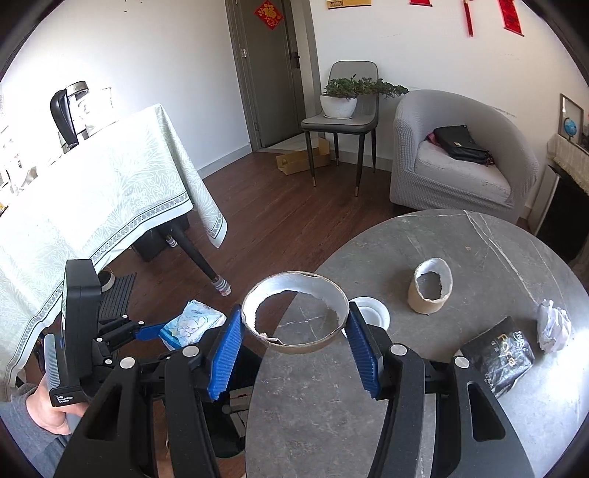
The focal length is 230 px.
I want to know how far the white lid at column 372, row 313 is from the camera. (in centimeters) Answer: About 17.4 cm.
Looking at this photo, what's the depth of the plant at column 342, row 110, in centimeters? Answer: About 111.8 cm.
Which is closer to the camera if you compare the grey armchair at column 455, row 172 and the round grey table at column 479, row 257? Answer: The round grey table.
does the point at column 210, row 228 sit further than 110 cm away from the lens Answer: No.
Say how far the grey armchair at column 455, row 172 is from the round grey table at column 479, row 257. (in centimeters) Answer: About 76.6 cm.
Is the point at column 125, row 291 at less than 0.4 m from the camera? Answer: No.
